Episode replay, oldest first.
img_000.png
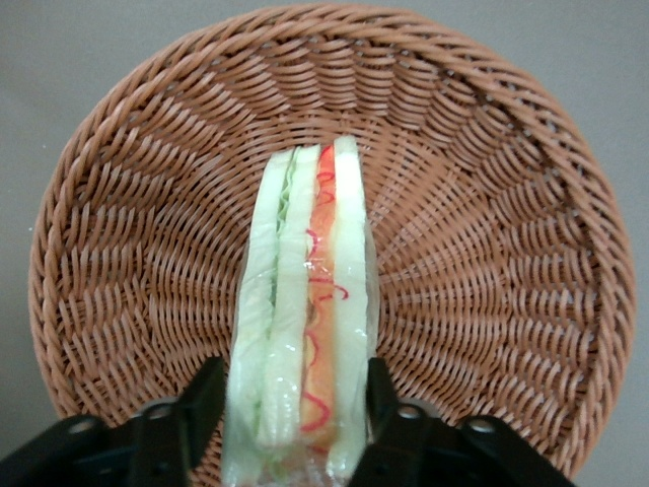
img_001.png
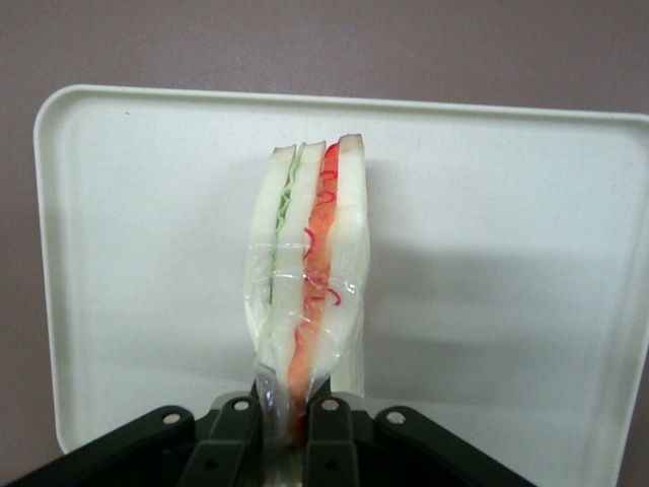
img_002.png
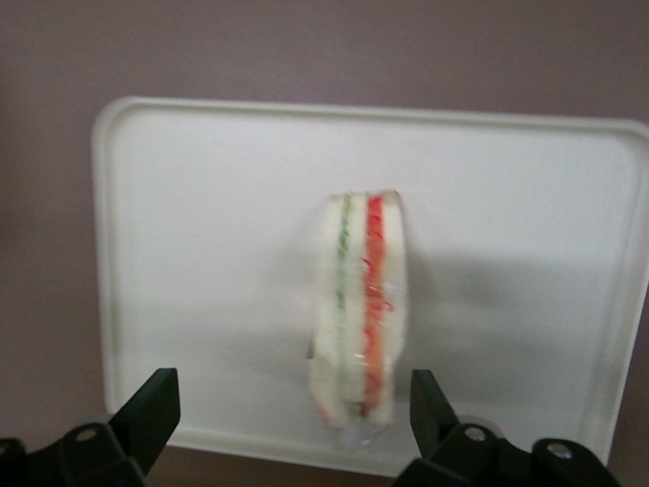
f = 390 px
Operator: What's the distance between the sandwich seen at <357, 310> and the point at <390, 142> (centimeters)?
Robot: 11.4 cm
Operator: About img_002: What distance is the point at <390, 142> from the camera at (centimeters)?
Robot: 25.8 cm
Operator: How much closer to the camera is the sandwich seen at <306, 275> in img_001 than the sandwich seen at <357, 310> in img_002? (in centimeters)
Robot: 7.3 cm
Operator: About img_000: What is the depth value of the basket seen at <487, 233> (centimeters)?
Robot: 21.9 cm
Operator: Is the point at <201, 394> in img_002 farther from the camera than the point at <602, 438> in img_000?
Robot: yes
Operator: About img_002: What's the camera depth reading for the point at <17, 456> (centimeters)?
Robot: 10.0 cm
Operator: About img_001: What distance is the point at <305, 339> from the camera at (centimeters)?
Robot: 13.3 cm
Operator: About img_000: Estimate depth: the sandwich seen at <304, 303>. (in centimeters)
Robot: 14.3 cm
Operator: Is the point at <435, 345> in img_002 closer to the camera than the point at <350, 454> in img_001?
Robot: no
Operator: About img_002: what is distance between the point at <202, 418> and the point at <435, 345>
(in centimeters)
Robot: 19.2 cm
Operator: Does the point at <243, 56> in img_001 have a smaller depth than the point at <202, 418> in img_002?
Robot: yes
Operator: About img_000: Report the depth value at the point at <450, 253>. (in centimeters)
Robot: 22.0 cm
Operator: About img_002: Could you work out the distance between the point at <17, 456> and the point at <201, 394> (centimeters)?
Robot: 21.9 cm
